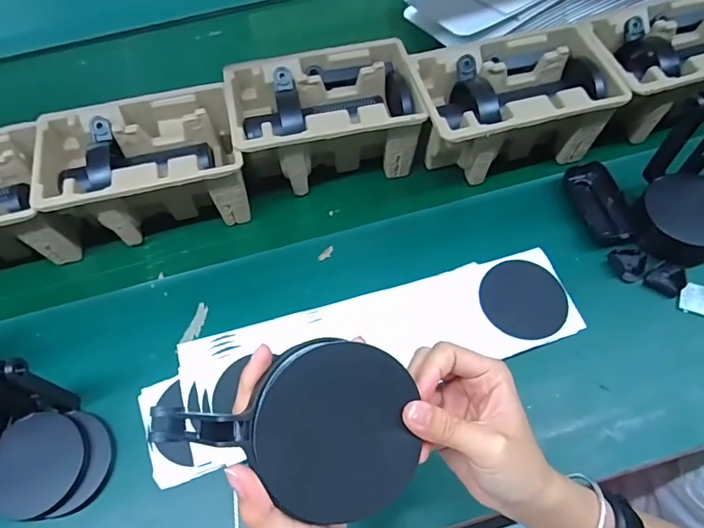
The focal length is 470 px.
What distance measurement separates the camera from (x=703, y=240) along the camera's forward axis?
0.524 metres

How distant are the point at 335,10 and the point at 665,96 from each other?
20.79 inches

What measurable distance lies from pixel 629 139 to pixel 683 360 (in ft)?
1.014

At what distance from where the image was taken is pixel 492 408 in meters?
0.278

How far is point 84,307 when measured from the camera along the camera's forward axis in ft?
1.825

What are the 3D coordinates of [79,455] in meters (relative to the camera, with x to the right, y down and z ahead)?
(-0.272, 0.192, 0.456)

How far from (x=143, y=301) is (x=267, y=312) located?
146mm

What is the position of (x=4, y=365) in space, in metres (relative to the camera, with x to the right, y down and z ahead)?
(-0.301, 0.089, 0.402)

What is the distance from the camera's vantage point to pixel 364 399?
256mm

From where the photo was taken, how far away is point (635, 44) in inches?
24.77

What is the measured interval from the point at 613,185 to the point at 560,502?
1.389 feet

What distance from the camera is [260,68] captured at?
0.600 m

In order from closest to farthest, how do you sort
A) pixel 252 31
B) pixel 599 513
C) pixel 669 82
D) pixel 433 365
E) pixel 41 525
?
pixel 433 365
pixel 599 513
pixel 41 525
pixel 669 82
pixel 252 31

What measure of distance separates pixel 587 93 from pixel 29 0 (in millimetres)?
1050

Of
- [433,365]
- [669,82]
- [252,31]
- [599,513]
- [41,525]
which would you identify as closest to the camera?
[433,365]

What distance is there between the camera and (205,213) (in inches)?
25.20

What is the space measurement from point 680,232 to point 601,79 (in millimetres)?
198

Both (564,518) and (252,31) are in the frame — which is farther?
(252,31)

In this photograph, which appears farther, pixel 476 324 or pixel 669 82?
pixel 669 82

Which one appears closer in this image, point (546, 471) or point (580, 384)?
point (546, 471)

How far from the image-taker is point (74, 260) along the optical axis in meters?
0.595

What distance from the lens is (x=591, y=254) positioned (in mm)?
550

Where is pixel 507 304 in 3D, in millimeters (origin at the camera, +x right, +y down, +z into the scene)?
(168, 45, 506)
